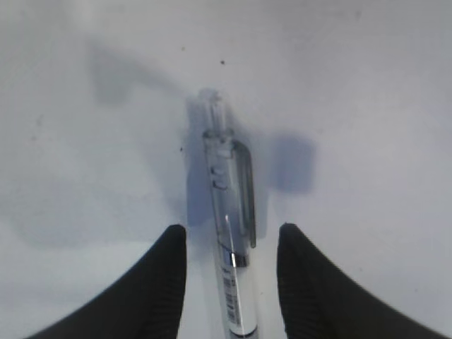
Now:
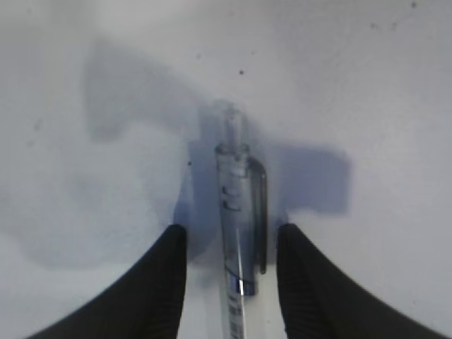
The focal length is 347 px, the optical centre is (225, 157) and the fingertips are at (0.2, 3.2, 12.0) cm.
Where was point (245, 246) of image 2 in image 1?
[234, 221]
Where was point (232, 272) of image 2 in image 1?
[224, 247]
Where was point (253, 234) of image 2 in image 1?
[241, 209]
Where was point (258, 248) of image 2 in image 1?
[247, 224]
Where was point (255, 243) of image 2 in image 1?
[243, 218]
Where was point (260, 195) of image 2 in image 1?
[245, 173]
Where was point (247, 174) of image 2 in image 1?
[232, 155]
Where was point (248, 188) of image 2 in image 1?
[234, 167]
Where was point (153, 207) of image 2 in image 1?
[152, 189]
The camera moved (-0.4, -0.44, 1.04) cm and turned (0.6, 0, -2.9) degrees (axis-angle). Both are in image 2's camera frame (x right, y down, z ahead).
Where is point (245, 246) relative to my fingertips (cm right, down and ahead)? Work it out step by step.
In image 1: (234, 221)
Lens distortion: small
Corrected for the turn = (234, 221) rotated by (-0.6, 0, 2.9) degrees = (231, 225)
Disparity in y = 225 - 246 = -21 px
Pixels from centre = 225 - 157 = 68 px
Depth = (focal length * move down - pixels from centre * move ahead) / disparity = (347 * (-0.44) - 68 * 1.04) / (-21) = (-152.68 - 70.72) / (-21) = -223.4 / (-21) = 10.6 cm
Right of the camera = (x - centre x) * depth / focal length = (245 - 225) * 10.6 / 347 = 0.6 cm
Down from the camera = (y - centre y) * depth / focal length = (246 - 157) * 10.6 / 347 = 2.7 cm
From the fingertips = (right, down, depth) - fingertips = (0.6, 2.7, 10.6) - (0.2, 3.2, 12.0) = (0.4, -0.5, -1.4) cm
Between the fingers? yes
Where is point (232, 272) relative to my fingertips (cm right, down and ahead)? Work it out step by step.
In image 1: (224, 247)
Lens distortion: small
Corrected for the turn = (224, 247) rotated by (-0.6, 0, 2.9) degrees = (219, 251)
Disparity in y = 251 - 272 = -21 px
Pixels from centre = 251 - 157 = 94 px
Depth = (focal length * move down - pixels from centre * move ahead) / disparity = (347 * (-0.44) - 94 * 1.04) / (-21) = (-152.68 - 97.76) / (-21) = -250.44 / (-21) = 11.9 cm
Right of the camera = (x - centre x) * depth / focal length = (232 - 225) * 11.9 / 347 = 0.2 cm
Down from the camera = (y - centre y) * depth / focal length = (272 - 157) * 11.9 / 347 = 3.9 cm
From the fingertips = (right, down, depth) - fingertips = (0.2, 3.9, 11.9) - (0.2, 3.2, 12.0) = (0.0, 0.7, -0.1) cm
Between the fingers? yes
